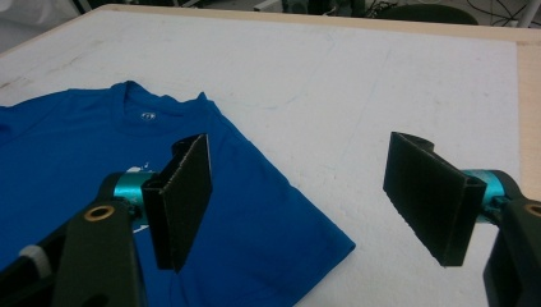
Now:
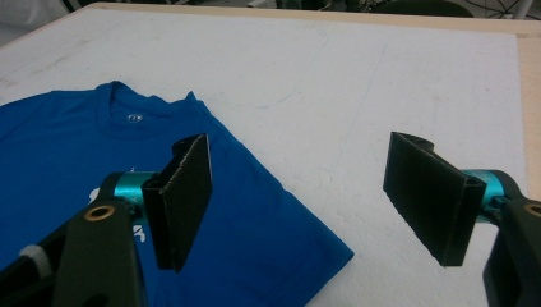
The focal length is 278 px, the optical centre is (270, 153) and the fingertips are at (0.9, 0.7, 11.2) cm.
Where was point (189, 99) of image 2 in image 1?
[200, 99]
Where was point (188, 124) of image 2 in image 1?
[199, 123]
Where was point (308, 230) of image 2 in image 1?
[311, 224]
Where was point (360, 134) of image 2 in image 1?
[363, 135]
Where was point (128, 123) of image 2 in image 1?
[141, 121]
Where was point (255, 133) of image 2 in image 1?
[264, 132]
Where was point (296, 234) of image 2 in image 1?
[301, 227]
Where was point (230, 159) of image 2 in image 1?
[239, 156]
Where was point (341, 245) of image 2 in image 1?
[343, 237]
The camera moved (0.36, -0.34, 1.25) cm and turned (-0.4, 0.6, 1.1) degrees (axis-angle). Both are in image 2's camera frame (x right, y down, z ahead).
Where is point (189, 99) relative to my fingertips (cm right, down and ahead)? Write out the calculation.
In image 1: (200, 99)
Lens distortion: small
With the camera's turn undone = (200, 99) rotated by (0.4, -0.6, -1.1) degrees = (196, 98)
Shift in x = 196 - 189 = 7 px, too small to triangulate
Estimated depth: about 28.2 cm
Right of the camera = (x - centre x) * depth / focal length = (189 - 270) * 28.2 / 278 = -8.2 cm
Down from the camera = (y - centre y) * depth / focal length = (99 - 153) * 28.2 / 278 = -5.5 cm
From the fingertips = (right, down, depth) - fingertips = (-8.2, -5.5, 28.2) - (0.9, 0.7, 11.2) = (-9.1, -6.2, 17.0) cm
Would closing now pinch that exact spot? no
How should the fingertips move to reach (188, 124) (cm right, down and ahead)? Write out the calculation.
In image 1: (199, 123)
Lens distortion: small
With the camera's turn undone = (199, 123) rotated by (0.4, -0.6, -1.1) degrees = (195, 122)
Shift in x = 195 - 188 = 7 px, too small to triangulate
Estimated depth: about 26.5 cm
Right of the camera = (x - centre x) * depth / focal length = (188 - 270) * 26.5 / 278 = -7.8 cm
Down from the camera = (y - centre y) * depth / focal length = (124 - 153) * 26.5 / 278 = -2.8 cm
From the fingertips = (right, down, depth) - fingertips = (-7.8, -2.8, 26.5) - (0.9, 0.7, 11.2) = (-8.7, -3.5, 15.3) cm
Would closing now pinch that exact spot? no
